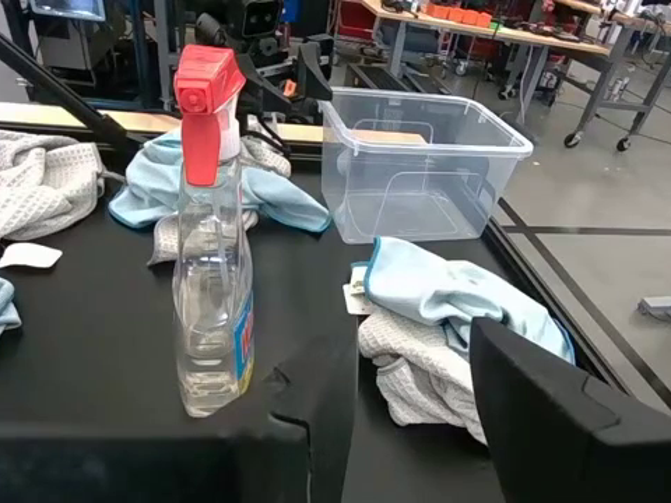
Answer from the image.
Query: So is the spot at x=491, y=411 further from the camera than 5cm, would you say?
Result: Yes
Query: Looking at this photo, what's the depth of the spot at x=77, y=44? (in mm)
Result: 2565
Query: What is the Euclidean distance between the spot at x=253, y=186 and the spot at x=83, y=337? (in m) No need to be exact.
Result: 0.26
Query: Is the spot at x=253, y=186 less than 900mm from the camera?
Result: Yes
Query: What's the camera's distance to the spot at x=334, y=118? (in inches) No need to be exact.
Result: 20
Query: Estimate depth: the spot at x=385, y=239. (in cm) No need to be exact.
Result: 49
